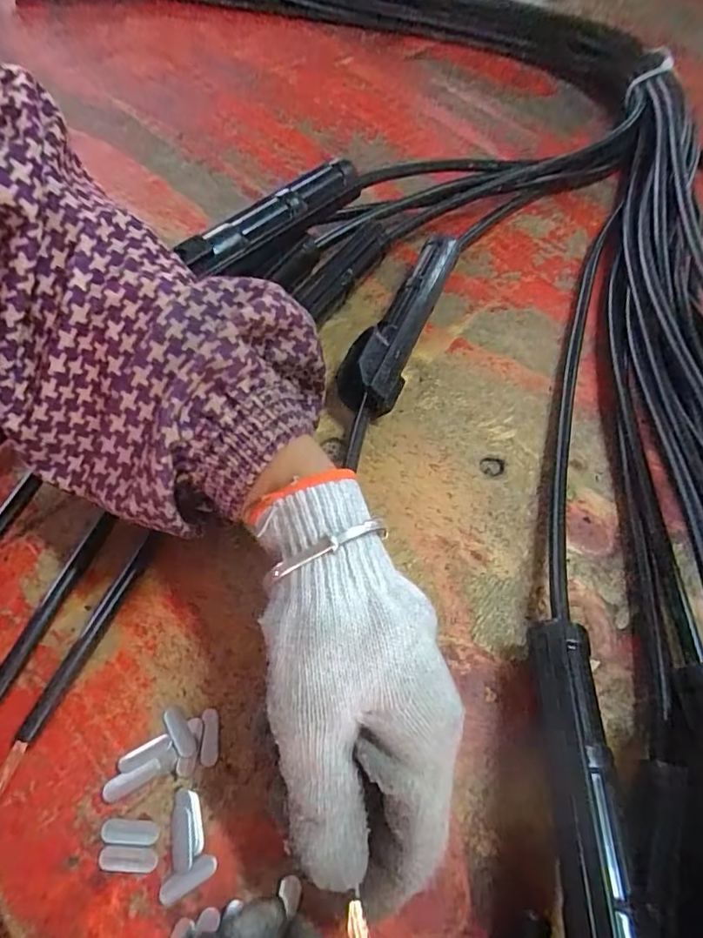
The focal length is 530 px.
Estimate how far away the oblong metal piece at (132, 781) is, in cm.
22.3
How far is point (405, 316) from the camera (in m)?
0.333
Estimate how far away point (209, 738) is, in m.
0.232
